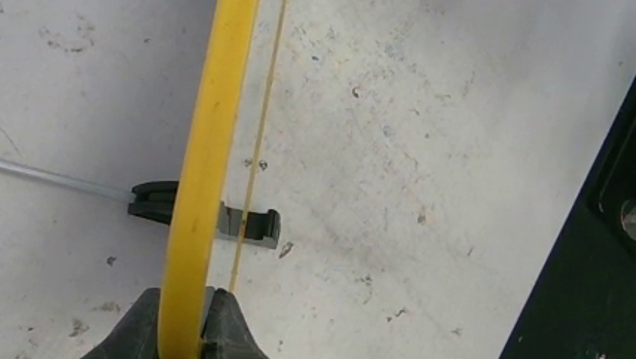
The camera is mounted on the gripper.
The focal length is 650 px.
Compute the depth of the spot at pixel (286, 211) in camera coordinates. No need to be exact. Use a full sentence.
Looking through the camera, the spot at pixel (286, 211) is about 332 mm away.

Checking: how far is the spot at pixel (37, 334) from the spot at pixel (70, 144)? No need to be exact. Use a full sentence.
The spot at pixel (37, 334) and the spot at pixel (70, 144) sit about 83 mm from each other.

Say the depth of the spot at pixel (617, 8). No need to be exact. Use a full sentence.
From the look of it, the spot at pixel (617, 8) is 539 mm from the camera.

